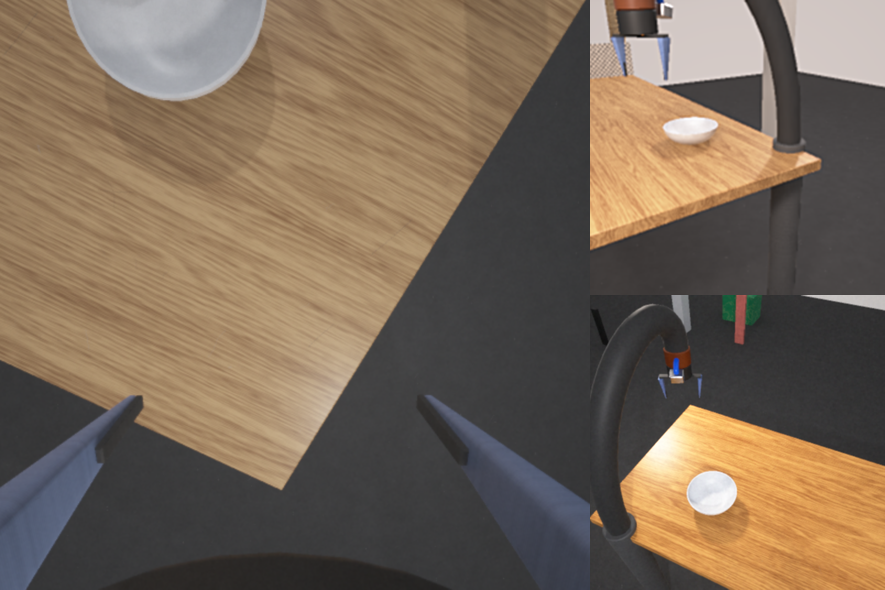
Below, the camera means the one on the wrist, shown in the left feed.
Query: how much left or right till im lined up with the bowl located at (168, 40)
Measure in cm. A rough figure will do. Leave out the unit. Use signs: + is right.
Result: -10
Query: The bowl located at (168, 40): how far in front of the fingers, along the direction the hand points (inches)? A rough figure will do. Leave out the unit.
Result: 9
